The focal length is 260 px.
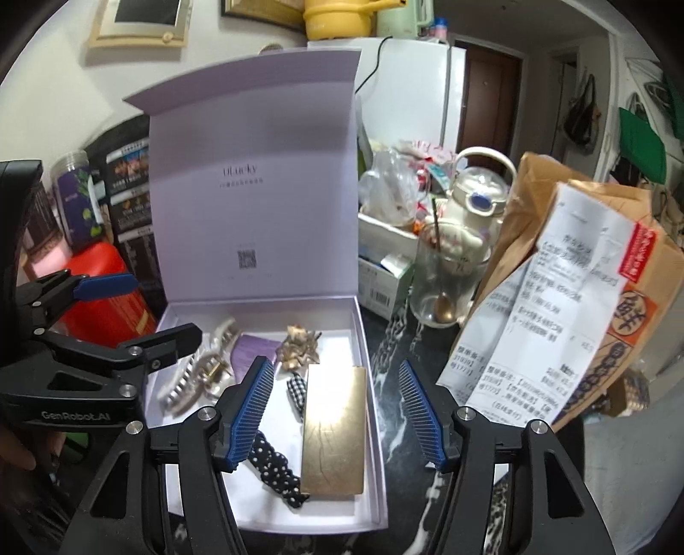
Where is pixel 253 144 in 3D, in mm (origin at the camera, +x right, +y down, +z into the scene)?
(-79, -139, 212)

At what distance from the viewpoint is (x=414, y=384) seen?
97mm

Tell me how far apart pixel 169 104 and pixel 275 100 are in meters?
0.116

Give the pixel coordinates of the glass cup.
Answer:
(444,281)

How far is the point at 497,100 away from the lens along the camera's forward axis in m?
2.232

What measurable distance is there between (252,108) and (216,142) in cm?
4.8

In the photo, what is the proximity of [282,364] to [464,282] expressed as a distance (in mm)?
233

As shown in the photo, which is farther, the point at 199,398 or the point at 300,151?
the point at 199,398

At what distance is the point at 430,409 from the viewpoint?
80 millimetres

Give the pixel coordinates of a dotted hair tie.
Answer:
(273, 465)

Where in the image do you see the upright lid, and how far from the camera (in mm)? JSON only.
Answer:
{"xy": [256, 179], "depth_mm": 225}

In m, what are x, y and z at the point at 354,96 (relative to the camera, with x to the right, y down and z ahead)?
(0.017, -0.187, 0.201)

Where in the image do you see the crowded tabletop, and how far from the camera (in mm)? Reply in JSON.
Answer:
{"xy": [397, 341], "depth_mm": 302}

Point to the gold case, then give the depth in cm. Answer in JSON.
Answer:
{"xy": [334, 431], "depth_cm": 16.7}

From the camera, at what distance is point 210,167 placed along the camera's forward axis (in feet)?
0.709

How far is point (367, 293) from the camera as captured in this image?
320 millimetres

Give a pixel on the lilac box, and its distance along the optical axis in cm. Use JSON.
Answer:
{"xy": [370, 384], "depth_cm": 20.3}

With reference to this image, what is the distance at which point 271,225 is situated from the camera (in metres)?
0.242

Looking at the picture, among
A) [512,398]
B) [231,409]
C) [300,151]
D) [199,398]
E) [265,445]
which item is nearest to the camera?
[231,409]

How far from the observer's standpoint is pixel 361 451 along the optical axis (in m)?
0.160

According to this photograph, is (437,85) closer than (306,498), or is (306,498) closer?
(306,498)

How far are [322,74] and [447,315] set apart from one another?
302 mm

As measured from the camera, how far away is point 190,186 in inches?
8.71
